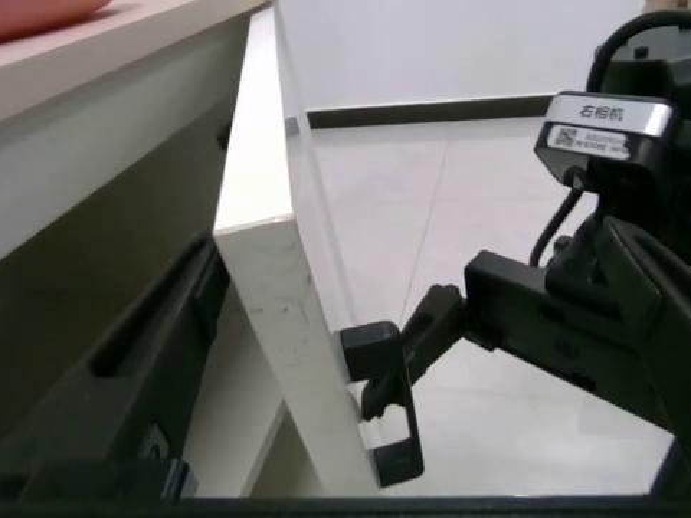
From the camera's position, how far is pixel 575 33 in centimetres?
143.6

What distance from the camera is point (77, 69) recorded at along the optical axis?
0.685 feet

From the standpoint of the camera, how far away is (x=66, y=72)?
0.672 feet

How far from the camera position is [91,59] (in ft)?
0.70

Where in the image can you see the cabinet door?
(272, 338)

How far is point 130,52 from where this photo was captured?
0.774ft

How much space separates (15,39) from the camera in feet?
0.76

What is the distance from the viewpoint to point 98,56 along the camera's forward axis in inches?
8.58
